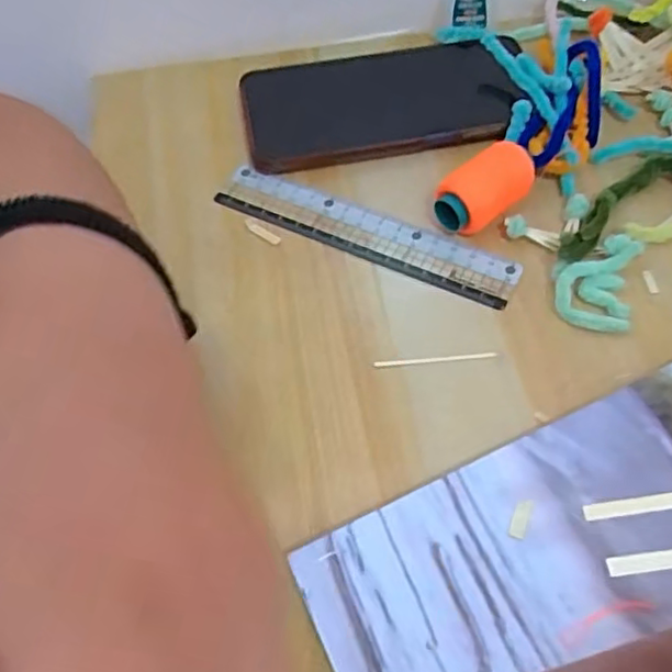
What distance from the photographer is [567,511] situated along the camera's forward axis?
258 mm

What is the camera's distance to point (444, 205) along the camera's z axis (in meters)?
0.333

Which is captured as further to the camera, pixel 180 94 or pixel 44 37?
pixel 44 37

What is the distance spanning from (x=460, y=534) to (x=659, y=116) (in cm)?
26.7

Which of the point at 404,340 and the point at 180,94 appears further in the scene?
the point at 180,94

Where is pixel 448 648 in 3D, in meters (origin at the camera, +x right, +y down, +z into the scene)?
(0.040, 0.107, 0.238)

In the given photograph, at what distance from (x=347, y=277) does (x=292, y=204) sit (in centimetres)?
5.3

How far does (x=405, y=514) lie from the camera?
26.2 cm

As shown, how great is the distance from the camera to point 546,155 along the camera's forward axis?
0.350m

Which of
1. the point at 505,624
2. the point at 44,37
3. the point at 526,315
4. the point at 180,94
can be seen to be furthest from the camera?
the point at 44,37

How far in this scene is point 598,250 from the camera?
32.8cm

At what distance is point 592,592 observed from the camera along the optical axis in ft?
0.797

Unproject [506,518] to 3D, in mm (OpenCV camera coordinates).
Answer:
(65, 68, 258)

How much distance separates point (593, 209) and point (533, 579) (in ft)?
0.601

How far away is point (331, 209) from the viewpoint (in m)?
0.361

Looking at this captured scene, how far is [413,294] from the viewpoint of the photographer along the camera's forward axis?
13.01 inches

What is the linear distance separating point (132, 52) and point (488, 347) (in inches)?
13.20

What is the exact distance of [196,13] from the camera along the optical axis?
0.440m

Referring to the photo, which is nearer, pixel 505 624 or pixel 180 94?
pixel 505 624

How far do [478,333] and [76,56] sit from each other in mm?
363

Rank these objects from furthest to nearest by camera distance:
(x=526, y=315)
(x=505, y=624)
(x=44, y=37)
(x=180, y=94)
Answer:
(x=44, y=37)
(x=180, y=94)
(x=526, y=315)
(x=505, y=624)

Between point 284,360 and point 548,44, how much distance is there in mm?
255

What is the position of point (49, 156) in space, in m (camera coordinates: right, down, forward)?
(-0.116, -0.074, 0.307)
